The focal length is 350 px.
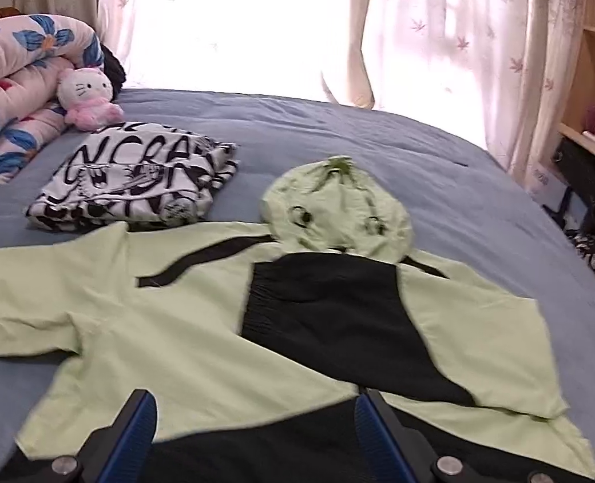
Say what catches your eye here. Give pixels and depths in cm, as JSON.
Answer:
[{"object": "blue-grey blanket", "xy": [455, 160], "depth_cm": 94.4}, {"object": "Hello Kitty plush", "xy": [86, 94], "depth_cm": 75.0}, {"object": "folded black-and-white garment", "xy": [134, 183], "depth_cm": 49.0}]

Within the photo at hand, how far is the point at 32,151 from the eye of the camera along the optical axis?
641 millimetres

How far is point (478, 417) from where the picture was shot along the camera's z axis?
280mm

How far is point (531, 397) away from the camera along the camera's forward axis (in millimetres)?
299

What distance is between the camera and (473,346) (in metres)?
0.362

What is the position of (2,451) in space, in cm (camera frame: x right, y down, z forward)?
(-24.0, 16.1, 16.9)

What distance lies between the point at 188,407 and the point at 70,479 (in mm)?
208

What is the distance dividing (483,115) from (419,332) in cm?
122.2

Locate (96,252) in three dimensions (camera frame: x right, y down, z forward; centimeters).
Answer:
(-23.9, 0.6, 37.1)

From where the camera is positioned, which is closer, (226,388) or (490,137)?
(226,388)

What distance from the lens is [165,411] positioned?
23.5 centimetres

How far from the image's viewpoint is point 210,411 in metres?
0.245

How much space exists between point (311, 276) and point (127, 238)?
0.245m

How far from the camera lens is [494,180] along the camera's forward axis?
2.927 feet

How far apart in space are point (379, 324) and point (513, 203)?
666mm

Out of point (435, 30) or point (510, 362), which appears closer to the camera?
point (510, 362)

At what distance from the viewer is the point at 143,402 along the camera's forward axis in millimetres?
92

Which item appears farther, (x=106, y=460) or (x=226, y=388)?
(x=226, y=388)
